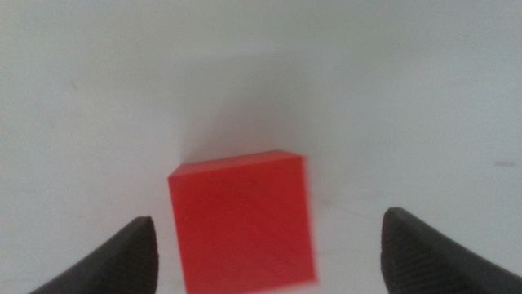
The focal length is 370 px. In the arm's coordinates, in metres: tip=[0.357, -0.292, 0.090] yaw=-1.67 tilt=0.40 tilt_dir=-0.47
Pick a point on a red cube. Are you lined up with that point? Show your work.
Red cube: at (241, 220)
Where the gripper would land: (263, 220)
Offset right in the image ≈ -0.008 m
Offset up in the image ≈ 0.000 m
Image right, in the arm's axes = (cos(yaw), sin(yaw)) = (cos(-1.67), sin(-1.67)) = (-0.099, -0.995)
Image up, in the arm's axes = (-sin(yaw), cos(yaw)) = (0.995, -0.099)
Move = offset right · image right + offset up · image up = -0.008 · (-0.099, -0.995) + 0.000 · (0.995, -0.099) = (0.001, 0.008) m
New position = tip + move = (0.357, -0.292) + (0.001, 0.008) = (0.358, -0.284) m
Length of the move = √(0.001² + 0.008²) = 0.008 m
Lined up (within 0.02 m)? 0.008 < 0.02, so yes
